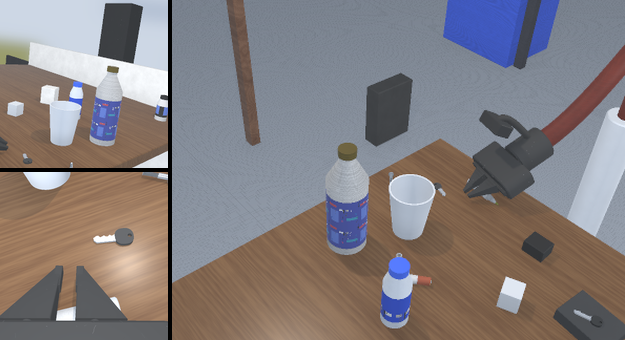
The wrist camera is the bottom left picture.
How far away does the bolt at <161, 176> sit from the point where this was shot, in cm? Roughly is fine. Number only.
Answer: 18
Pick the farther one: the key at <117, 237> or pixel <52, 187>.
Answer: pixel <52, 187>
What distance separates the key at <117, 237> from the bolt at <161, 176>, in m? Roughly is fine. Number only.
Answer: 0.10
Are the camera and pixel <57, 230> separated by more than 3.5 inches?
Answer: yes
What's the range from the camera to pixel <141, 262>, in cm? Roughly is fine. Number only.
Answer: 15
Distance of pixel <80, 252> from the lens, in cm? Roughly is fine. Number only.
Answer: 16
